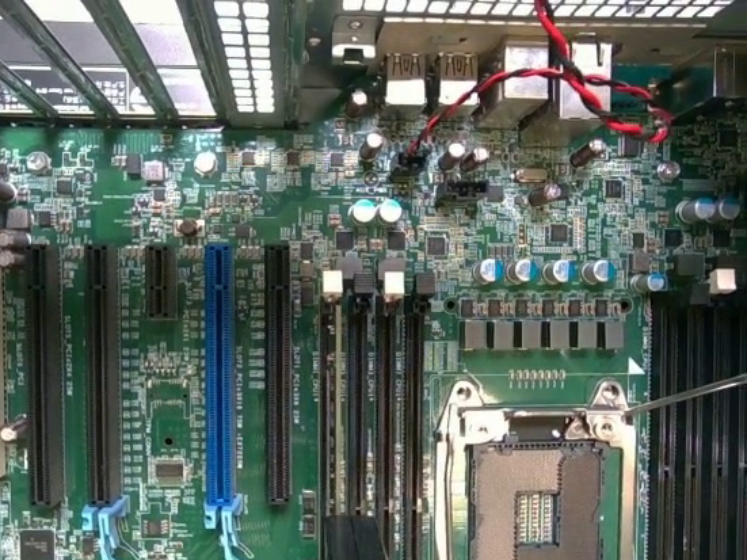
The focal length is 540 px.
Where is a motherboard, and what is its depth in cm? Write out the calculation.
Location: (179, 346)
Opposite edges: (311, 127), (322, 553)
Apparent size = sqrt((322 - 311)^2 + (553 - 127)^2) = 426 px
Real size ≈ 15.6 cm
Depth = focal length * real size / apparent size = 540 * 15.6 / 426 = 19.8 cm
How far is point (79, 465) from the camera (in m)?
0.192
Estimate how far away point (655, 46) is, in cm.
17.3
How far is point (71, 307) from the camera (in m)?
0.191
